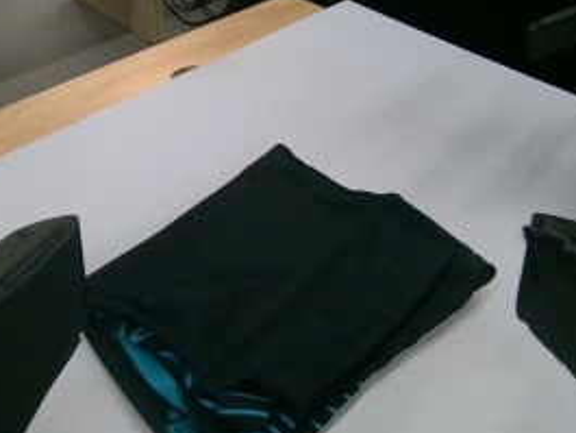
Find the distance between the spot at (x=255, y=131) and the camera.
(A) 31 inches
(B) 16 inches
B
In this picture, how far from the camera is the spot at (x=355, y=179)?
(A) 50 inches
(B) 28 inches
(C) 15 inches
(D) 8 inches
C
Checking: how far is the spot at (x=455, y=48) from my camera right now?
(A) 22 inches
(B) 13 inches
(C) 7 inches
A
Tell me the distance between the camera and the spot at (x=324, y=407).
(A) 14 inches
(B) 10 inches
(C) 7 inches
B
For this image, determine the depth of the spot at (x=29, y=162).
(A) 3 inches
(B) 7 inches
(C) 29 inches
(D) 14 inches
D
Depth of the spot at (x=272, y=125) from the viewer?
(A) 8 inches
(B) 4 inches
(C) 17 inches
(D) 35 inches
C
